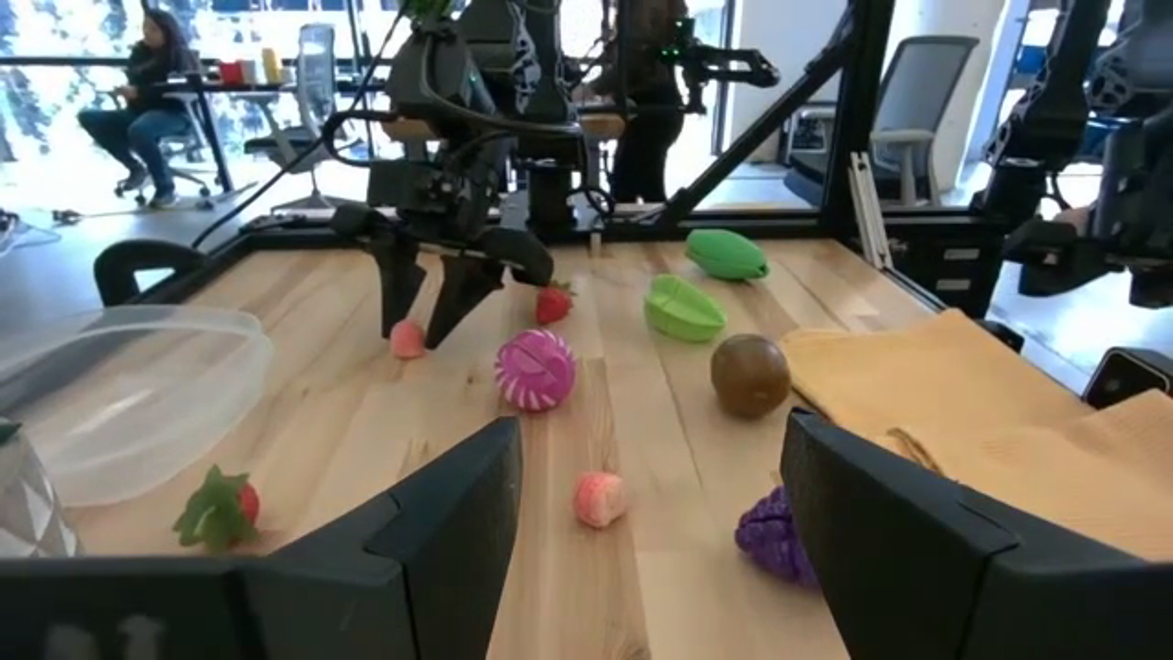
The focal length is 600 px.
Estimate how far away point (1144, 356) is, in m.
0.366
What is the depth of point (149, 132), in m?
3.680
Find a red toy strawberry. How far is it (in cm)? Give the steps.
Pixel: (217, 521)
Edges: (190, 497), (254, 533)
Span in the image = √((254 − 190)² + (533 − 497)²) = 73 px
Real span ≈ 3.5 cm
Distance from the camera = focal length × real span ÷ span in the image = 600 × 3.5 ÷ 73 = 28.8 cm
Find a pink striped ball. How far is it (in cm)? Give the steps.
Pixel: (536, 358)
Edges: (535, 330), (535, 411)
Span in the image = 411 − 330 = 81 px
Real span ≈ 5.4 cm
Distance from the camera = focal length × real span ÷ span in the image = 600 × 5.4 ÷ 81 = 40.0 cm
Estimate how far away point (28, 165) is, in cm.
399.5
